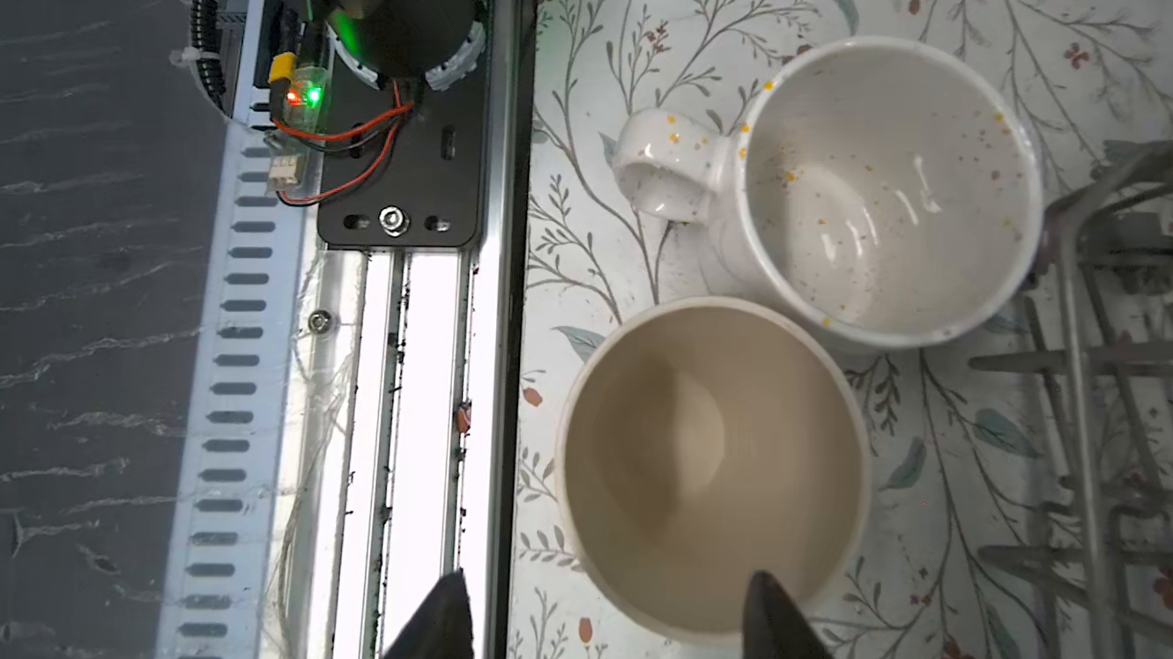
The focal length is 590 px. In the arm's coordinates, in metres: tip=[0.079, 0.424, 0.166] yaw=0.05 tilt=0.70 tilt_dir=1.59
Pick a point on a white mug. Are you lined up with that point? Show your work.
White mug: pixel (858, 204)
Where the gripper would land if it went straight down: (595, 539)
Error right in the image ≈ 0.117 m
Error up in the image ≈ 0.110 m
Image right, in the arm's axes = (cos(yaw), sin(yaw)) = (cos(0.05), sin(0.05)) = (0.999, 0.050)
Image up, in the arm's axes = (-sin(yaw), cos(yaw)) = (-0.050, 0.999)
Move = error right · image right + error up · image up = 0.117 · (0.999, 0.050) + 0.110 · (-0.050, 0.999) = (0.111, 0.116) m
Goal = tip + move = (0.079, 0.424) + (0.111, 0.116) = (0.190, 0.540) m
Distance to move = √(0.111² + 0.116²) = 0.161 m
Lined up (within 0.02 m)? 0.161 ≥ 0.02, so no
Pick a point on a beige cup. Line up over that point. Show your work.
Beige cup: pixel (711, 447)
Where the gripper would land if it went straight down: (595, 539)
Error right in the image ≈ 0.051 m
Error up in the image ≈ 0.015 m
Image right, in the arm's axes = (cos(yaw), sin(yaw)) = (cos(0.05), sin(0.05)) = (0.999, 0.050)
Image up, in the arm's axes = (-sin(yaw), cos(yaw)) = (-0.050, 0.999)
Move = error right · image right + error up · image up = 0.051 · (0.999, 0.050) + 0.015 · (-0.050, 0.999) = (0.050, 0.018) m
Goal = tip + move = (0.079, 0.424) + (0.050, 0.018) = (0.129, 0.442) m
Distance to move = √(0.050² + 0.018²) = 0.053 m
Lined up before moving (within 0.02 m)? 0.053 ≥ 0.02, so no
